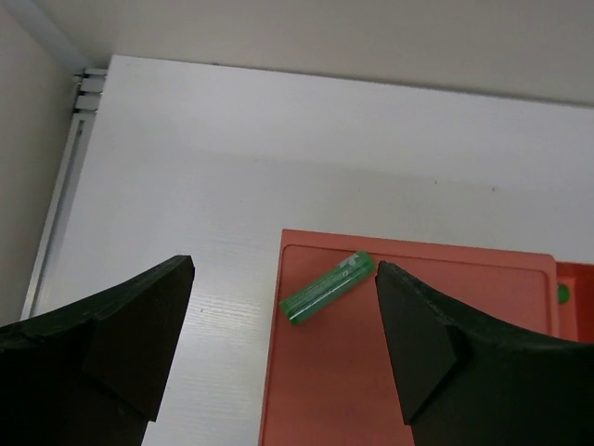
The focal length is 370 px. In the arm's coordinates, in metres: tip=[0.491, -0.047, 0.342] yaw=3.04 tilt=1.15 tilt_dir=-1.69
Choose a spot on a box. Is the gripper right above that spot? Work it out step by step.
Box: pixel (316, 390)
Where the gripper would land: (283, 290)
Error right in the picture ≈ 0.022 m
Error up in the picture ≈ -0.064 m
Picture right, in the arm's axes = (cos(yaw), sin(yaw)) = (cos(3.04), sin(3.04)) = (-0.995, 0.101)
Picture up, in the arm's axes = (-sin(yaw), cos(yaw)) = (-0.101, -0.995)
Move = error right × picture right + error up × picture up = 0.022 × (-0.995, 0.101) + (-0.064) × (-0.101, -0.995) = (-0.015, 0.066) m
New position = tip + move = (0.491, -0.047) + (-0.015, 0.066) = (0.476, 0.019) m
Distance to move = √((-0.015)² + 0.066²) = 0.068 m
Lined up (within 0.02 m)? 0.068 ≥ 0.02, so no
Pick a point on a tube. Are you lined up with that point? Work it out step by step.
Tube: pixel (328, 288)
Where the gripper would land: (283, 290)
Error right in the picture ≈ 0.029 m
Error up in the picture ≈ 0.001 m
Picture right, in the arm's axes = (cos(yaw), sin(yaw)) = (cos(3.04), sin(3.04)) = (-0.995, 0.101)
Picture up, in the arm's axes = (-sin(yaw), cos(yaw)) = (-0.101, -0.995)
Move = error right × picture right + error up × picture up = 0.029 × (-0.995, 0.101) + 0.001 × (-0.101, -0.995) = (-0.029, 0.002) m
New position = tip + move = (0.491, -0.047) + (-0.029, 0.002) = (0.462, -0.045) m
Distance to move = √((-0.029)² + 0.002²) = 0.029 m
Lined up (within 0.02 m)? 0.029 ≥ 0.02, so no
